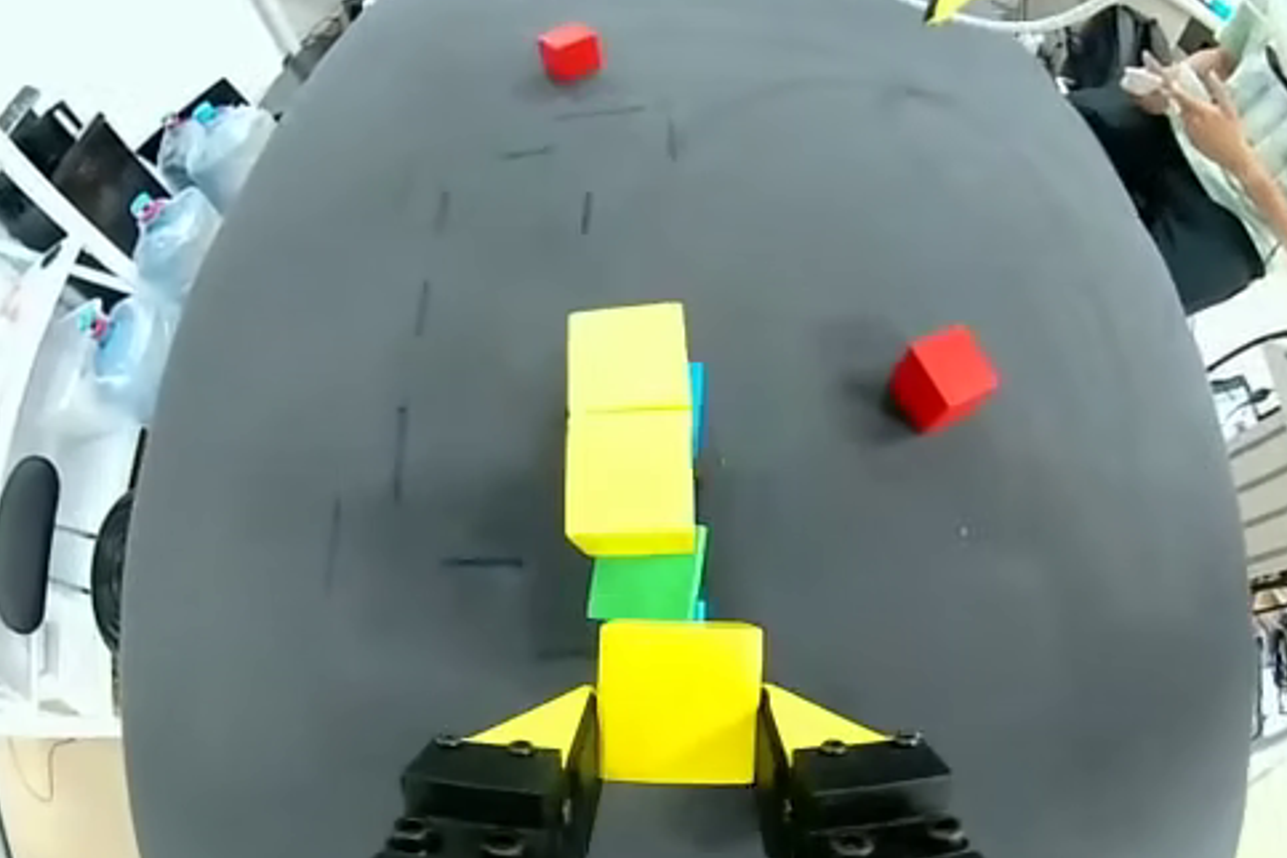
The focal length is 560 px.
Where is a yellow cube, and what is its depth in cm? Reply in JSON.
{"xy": [678, 683], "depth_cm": 10.5}
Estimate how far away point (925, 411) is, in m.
0.21
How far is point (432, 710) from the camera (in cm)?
19.9
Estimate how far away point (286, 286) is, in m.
0.27
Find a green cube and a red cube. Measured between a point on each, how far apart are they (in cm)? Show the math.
Green cube: pixel (630, 587), depth ≈ 15.4 cm
Red cube: pixel (944, 377), depth ≈ 20.1 cm
Offset in the image plane ≈ 13.8 cm
Depth offset = 20.1 - 15.4 = 4.7 cm
Distance = sqrt(offset in the image plane^2 + depth offset^2) = sqrt(13.8^2 + 4.7^2) = 14.6 cm
